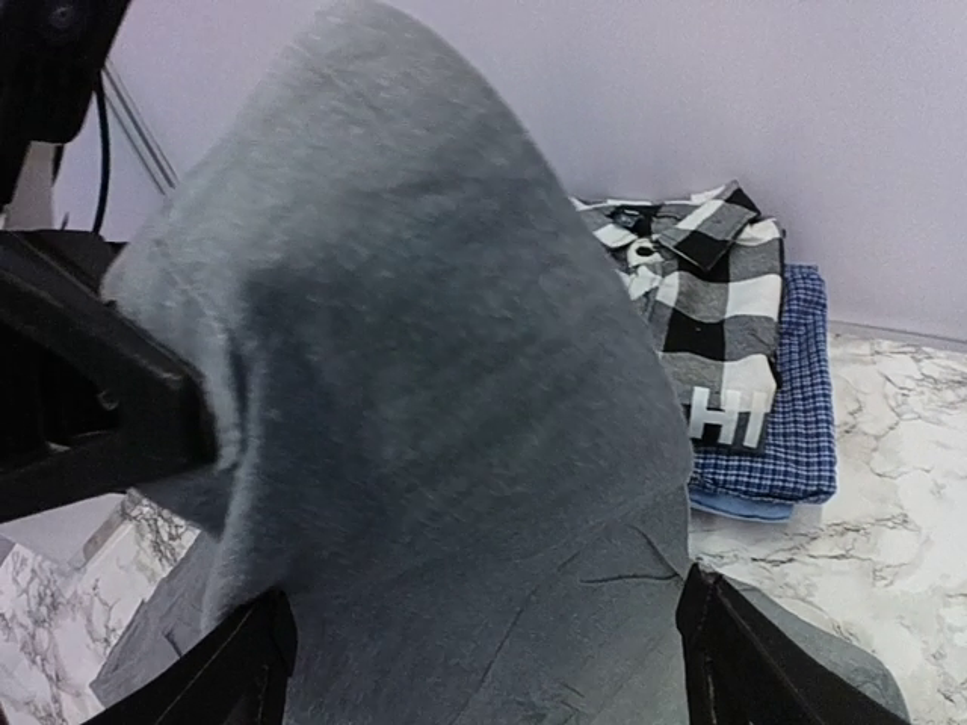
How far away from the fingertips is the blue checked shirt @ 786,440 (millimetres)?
260 millimetres away.
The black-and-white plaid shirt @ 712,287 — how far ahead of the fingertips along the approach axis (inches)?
Something like 9.8 inches.
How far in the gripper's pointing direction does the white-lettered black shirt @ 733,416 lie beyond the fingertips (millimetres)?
About 157 millimetres.
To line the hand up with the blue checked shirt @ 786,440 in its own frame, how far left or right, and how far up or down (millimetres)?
You'd move 190 millimetres right and 76 millimetres down.
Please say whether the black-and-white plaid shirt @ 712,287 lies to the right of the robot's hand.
Yep
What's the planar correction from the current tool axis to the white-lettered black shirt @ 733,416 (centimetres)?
Move 14.3 centimetres right and 5.5 centimetres down.
